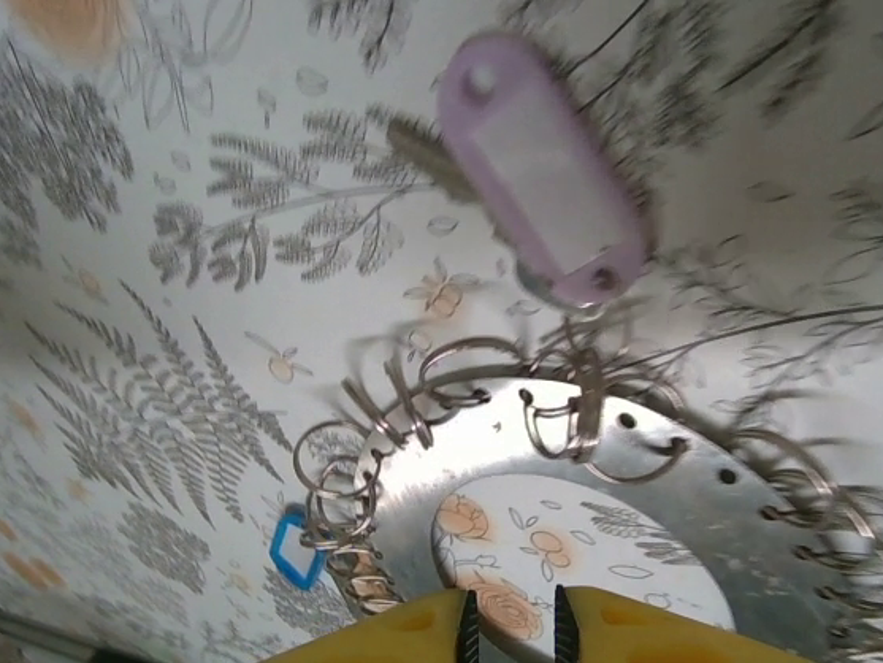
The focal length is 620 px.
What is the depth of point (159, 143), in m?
0.145
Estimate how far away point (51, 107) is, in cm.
15.4
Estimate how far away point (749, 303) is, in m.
0.107
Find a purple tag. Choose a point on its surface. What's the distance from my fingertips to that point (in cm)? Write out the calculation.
Where the fingertips would meet: pixel (516, 616), depth ~ 9.3 cm
Purple tag: pixel (536, 159), depth ~ 10.8 cm
Ahead = object depth - fingertip depth = 10.8 - 9.3 = 1.5 cm
Right of the fingertips ~ 0.4 cm
Down from the fingertips ~ -7.4 cm
Distance = sqrt(ahead**2 + right**2 + down**2) = sqrt(1.5**2 + 0.4**2 + (-7.4)**2) = 7.6 cm
